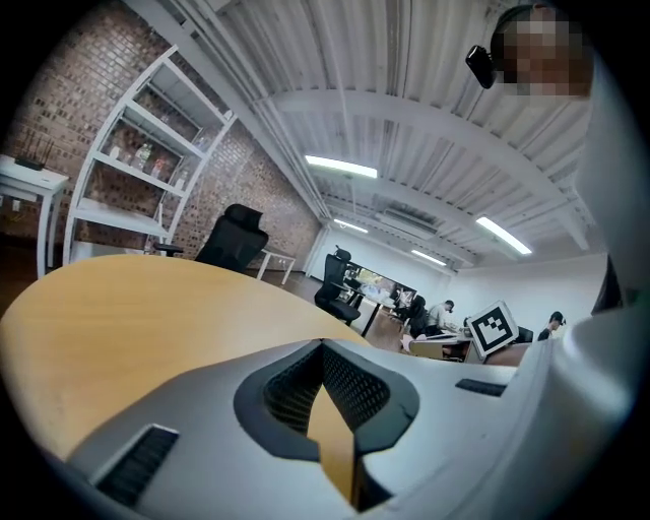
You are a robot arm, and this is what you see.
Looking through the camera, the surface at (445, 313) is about 214.3cm away.
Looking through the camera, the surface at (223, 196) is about 195.4cm away.
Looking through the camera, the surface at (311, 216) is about 486.5cm away.
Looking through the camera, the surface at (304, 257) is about 532.8cm away.
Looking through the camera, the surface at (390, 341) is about 255.8cm away.
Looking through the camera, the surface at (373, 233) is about 474.2cm away.
